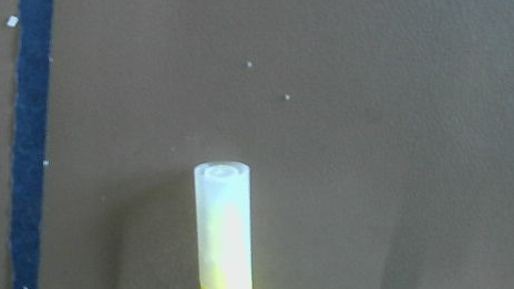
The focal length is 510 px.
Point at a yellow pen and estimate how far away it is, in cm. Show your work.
Location: (223, 181)
Edge pixels: (199, 270), (250, 267)
Size in pixels = sqrt((250 - 199)^2 + (270 - 267)^2) = 51 px
True size ≈ 1.5 cm
Distance from the camera = focal length * true size / size in pixels = 510 * 1.5 / 51 = 15.0 cm
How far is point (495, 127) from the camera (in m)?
0.148
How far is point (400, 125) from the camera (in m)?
0.149
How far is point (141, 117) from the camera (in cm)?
15.2
